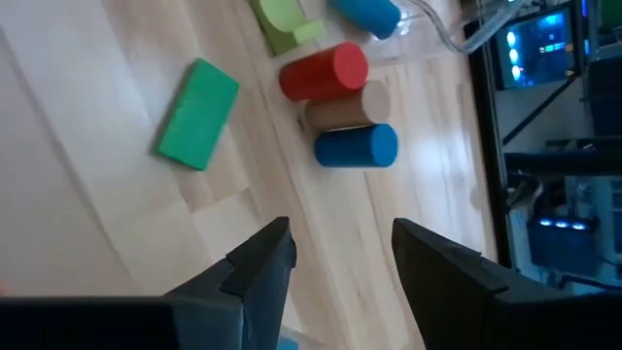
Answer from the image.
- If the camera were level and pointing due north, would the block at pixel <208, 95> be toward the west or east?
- West.
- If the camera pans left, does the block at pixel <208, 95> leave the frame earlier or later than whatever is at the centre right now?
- Later.
